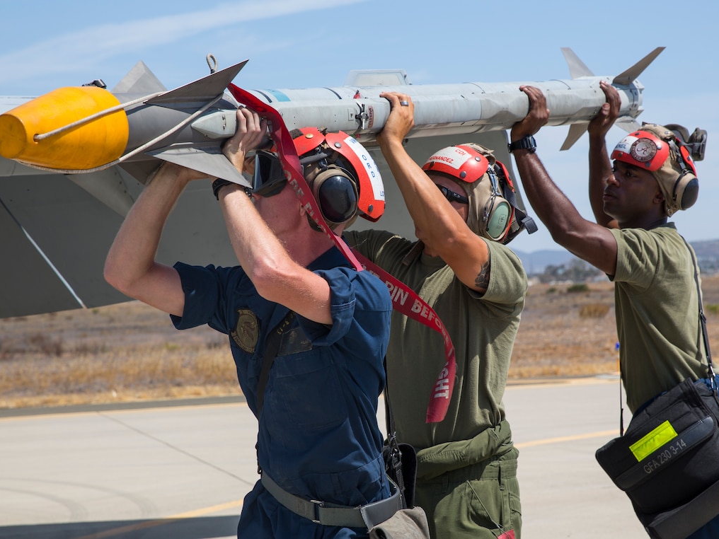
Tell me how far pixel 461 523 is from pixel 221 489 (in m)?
5.58

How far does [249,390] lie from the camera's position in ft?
9.04

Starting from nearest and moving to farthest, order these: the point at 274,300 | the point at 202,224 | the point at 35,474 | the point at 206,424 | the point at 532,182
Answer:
the point at 274,300 < the point at 532,182 < the point at 202,224 < the point at 35,474 < the point at 206,424

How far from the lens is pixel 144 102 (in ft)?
8.65

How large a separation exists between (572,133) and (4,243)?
3.43 m

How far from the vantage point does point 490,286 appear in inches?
127

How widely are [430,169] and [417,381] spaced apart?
0.91 m

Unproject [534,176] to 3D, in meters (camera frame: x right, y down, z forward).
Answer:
(0.85, -0.45, 4.05)

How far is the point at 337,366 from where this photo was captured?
258cm

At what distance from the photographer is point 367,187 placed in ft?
9.30

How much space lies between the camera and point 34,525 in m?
7.18

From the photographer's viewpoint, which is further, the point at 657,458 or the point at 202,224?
the point at 202,224

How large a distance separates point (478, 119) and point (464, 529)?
6.45 feet

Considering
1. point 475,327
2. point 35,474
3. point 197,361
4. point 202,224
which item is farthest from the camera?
point 197,361

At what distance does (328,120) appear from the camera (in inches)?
132

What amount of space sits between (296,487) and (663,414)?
196 centimetres

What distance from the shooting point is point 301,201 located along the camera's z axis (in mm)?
2676

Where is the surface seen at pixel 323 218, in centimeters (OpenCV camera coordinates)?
(-11, -16, 263)

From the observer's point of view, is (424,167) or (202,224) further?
(202,224)

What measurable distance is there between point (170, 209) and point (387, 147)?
110 centimetres

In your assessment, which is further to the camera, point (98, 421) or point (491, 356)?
point (98, 421)

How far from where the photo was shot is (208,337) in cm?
4229

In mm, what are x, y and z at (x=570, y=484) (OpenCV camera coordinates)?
(2084, 2126, 8297)
